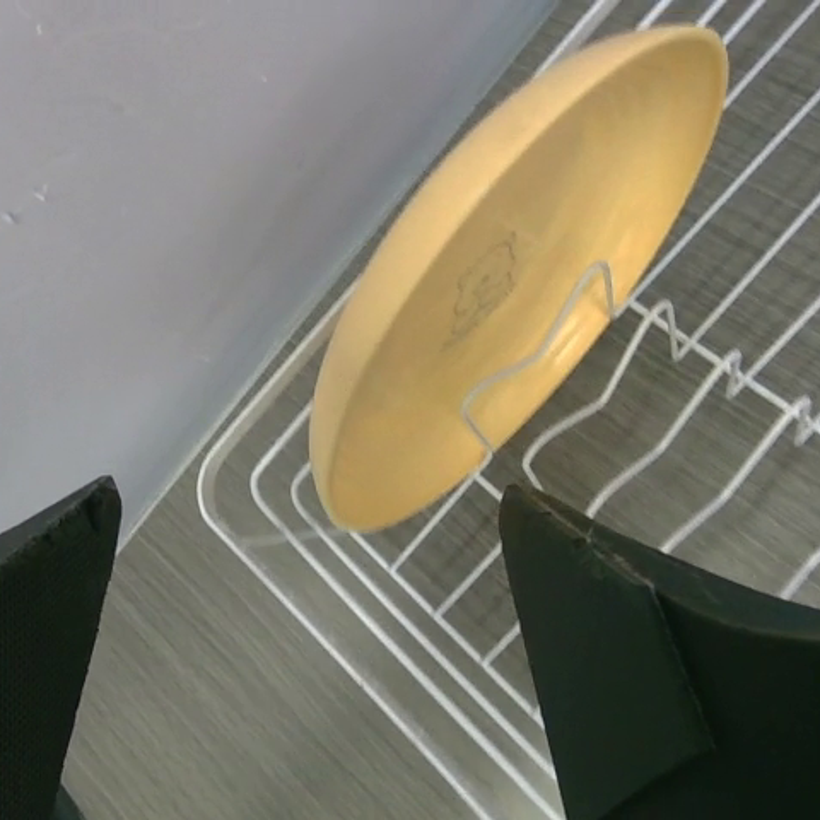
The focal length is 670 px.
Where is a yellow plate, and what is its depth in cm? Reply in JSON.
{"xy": [475, 277], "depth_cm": 22.0}
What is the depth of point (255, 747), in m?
0.350
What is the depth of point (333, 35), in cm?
30.3
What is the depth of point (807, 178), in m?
0.309
